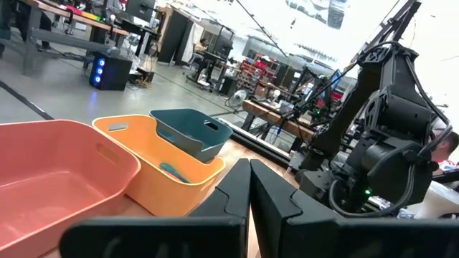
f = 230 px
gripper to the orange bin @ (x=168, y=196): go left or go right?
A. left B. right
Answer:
A
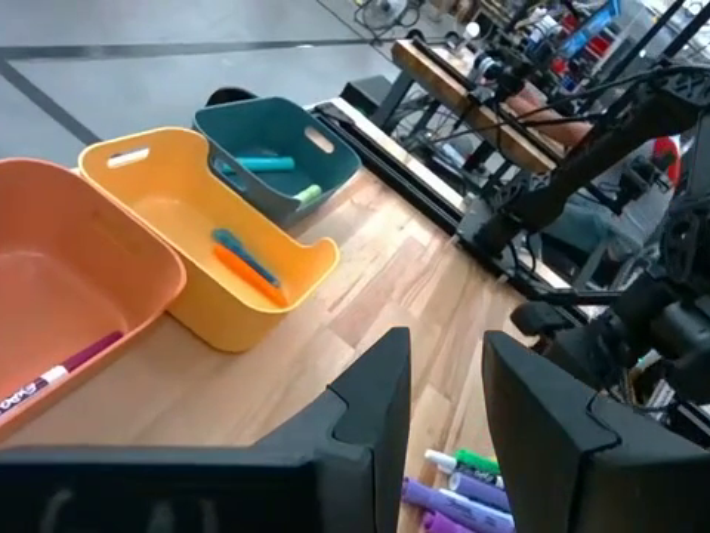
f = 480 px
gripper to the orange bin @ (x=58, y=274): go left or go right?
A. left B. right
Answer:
A
